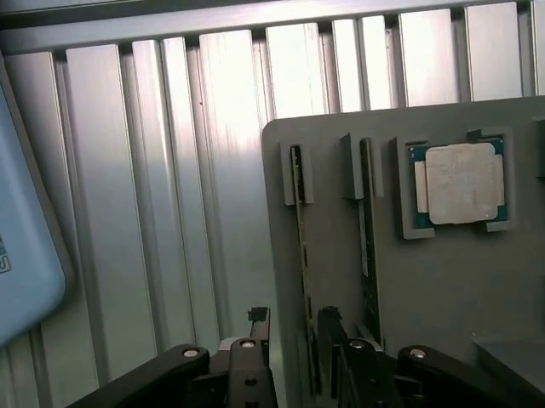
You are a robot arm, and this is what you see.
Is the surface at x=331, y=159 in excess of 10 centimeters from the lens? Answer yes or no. yes
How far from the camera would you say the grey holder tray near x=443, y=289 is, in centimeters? about 19.8 centimeters
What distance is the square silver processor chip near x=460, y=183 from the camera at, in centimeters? about 18.2 centimeters
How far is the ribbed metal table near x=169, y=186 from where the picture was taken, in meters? about 0.199 meters
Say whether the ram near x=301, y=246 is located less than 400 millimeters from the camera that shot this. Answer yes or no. yes
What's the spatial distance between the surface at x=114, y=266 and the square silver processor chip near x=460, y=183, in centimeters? about 20.4 centimeters
